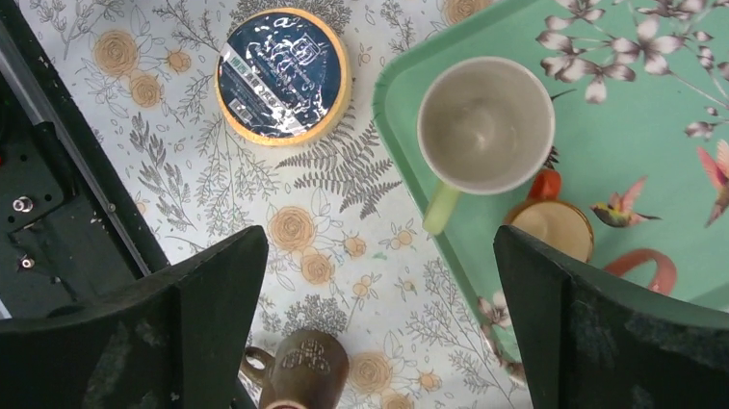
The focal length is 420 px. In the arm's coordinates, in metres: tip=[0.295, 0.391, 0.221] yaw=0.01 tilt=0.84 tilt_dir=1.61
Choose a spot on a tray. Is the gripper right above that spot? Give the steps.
Tray: at (691, 98)
Going straight down, the gripper lands at: (391, 195)
Gap right in the picture ≈ 0.247 m
Gap up in the picture ≈ 0.080 m
Picture right, in the arm's axes = (cos(yaw), sin(yaw)) = (cos(0.01), sin(0.01)) = (1.000, 0.010)
Picture up, in the arm's axes = (-sin(yaw), cos(yaw)) = (-0.010, 1.000)
Move = gap right × picture right + gap up × picture up = 0.247 × (1.000, 0.010) + 0.080 × (-0.010, 1.000) = (0.246, 0.082) m
New position = tip + move = (0.295, 0.391) + (0.246, 0.082) = (0.541, 0.473) m
Distance to move = √(0.246² + 0.082²) = 0.259 m
Lined up (within 0.02 m)? 0.259 ≥ 0.02, so no
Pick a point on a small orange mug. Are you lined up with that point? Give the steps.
Small orange mug: at (547, 217)
Going straight down, the gripper lands at: (391, 195)
Gap right in the picture ≈ 0.112 m
Gap up in the picture ≈ -0.012 m
Picture right, in the arm's axes = (cos(yaw), sin(yaw)) = (cos(0.01), sin(0.01)) = (1.000, 0.010)
Picture up, in the arm's axes = (-sin(yaw), cos(yaw)) = (-0.010, 1.000)
Move = gap right × picture right + gap up × picture up = 0.112 × (1.000, 0.010) + (-0.012) × (-0.010, 1.000) = (0.112, -0.011) m
New position = tip + move = (0.295, 0.391) + (0.112, -0.011) = (0.407, 0.380) m
Distance to move = √(0.112² + (-0.011)²) = 0.113 m
Lined up (within 0.02 m)? 0.113 ≥ 0.02, so no
